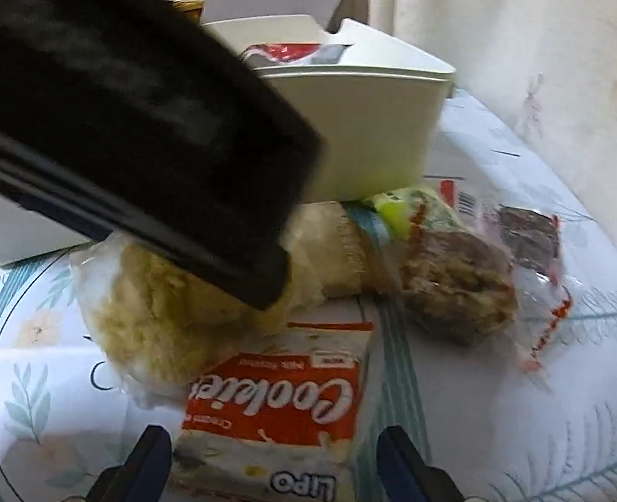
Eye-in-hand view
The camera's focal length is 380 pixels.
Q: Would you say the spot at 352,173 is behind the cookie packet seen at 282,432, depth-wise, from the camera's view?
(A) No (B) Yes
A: B
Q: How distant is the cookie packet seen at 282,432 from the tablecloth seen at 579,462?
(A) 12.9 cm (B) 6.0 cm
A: A
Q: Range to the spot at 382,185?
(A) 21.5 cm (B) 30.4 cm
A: A
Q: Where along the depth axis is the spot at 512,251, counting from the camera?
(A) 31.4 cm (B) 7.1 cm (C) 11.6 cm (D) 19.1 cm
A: D
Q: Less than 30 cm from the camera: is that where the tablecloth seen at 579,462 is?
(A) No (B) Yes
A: B
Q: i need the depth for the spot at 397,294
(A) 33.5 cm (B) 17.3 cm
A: B
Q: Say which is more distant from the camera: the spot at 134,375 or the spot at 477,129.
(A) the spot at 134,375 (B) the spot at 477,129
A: B
